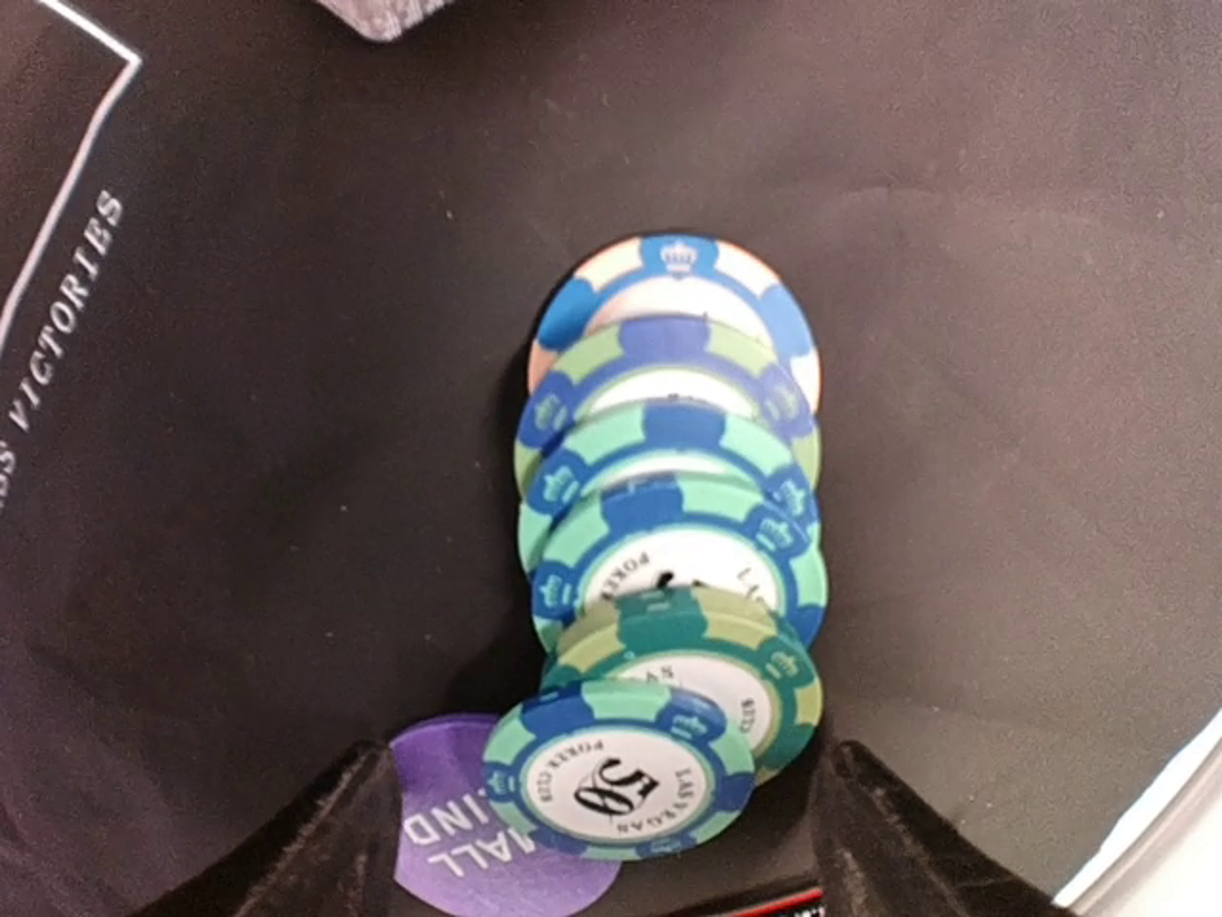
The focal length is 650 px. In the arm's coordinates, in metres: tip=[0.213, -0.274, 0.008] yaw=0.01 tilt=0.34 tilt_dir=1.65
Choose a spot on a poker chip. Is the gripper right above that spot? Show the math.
Poker chip: pixel (600, 768)
Going straight down, the gripper lands at: (607, 779)
Gap right in the image ≈ -0.001 m
Gap up in the image ≈ 0.013 m
Image right, in the arm's axes = (cos(yaw), sin(yaw)) = (cos(0.01), sin(0.01)) = (1.000, 0.010)
Image up, in the arm's axes = (-sin(yaw), cos(yaw)) = (-0.010, 1.000)
Move = gap right · image right + gap up · image up = -0.001 · (1.000, 0.010) + 0.013 · (-0.010, 1.000) = (-0.001, 0.013) m
New position = tip + move = (0.213, -0.274) + (-0.001, 0.013) = (0.212, -0.261) m
Length of the move = √((-0.001)² + 0.013²) = 0.013 m
Lined up (within 0.02 m)? 0.013 < 0.02, so yes
